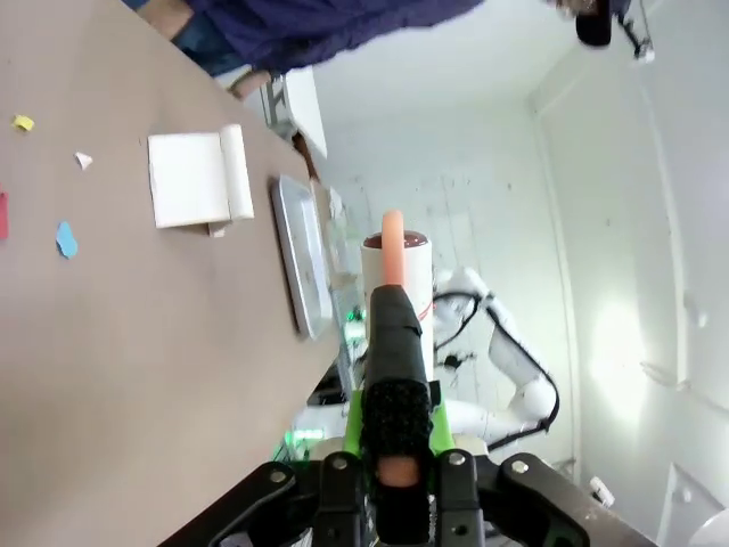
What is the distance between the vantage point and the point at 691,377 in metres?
1.83

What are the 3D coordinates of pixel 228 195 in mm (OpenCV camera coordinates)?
(-152, -94, 440)

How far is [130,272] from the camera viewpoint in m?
0.34

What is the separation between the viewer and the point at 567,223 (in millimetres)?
3369

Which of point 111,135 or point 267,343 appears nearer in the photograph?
point 111,135

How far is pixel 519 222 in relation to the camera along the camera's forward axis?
368.9cm

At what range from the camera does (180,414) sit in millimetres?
379

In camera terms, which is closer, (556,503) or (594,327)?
(556,503)

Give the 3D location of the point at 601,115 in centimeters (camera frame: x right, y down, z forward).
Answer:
(163.2, -112.7, 236.3)

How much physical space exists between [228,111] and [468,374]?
11.856 ft

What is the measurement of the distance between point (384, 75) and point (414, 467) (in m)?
3.39

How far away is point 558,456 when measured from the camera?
149.75 inches

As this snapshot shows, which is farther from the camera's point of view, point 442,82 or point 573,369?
point 573,369

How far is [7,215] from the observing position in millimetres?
201

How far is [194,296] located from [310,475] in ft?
1.33

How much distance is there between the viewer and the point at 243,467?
48.0 centimetres

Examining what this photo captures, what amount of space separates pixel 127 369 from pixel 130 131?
23.8 cm
